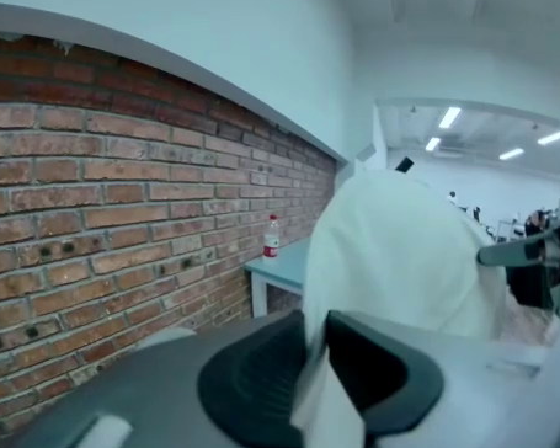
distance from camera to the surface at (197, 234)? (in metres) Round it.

0.65

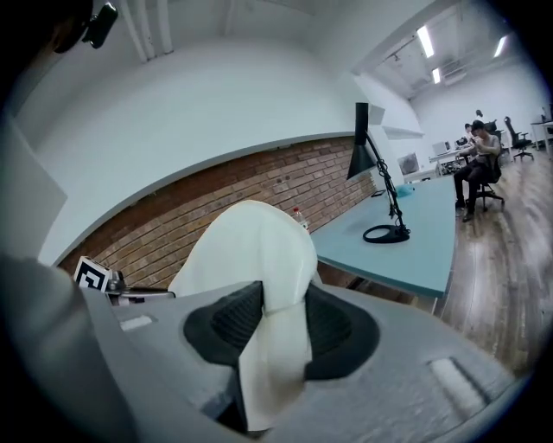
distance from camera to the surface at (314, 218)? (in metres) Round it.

0.97

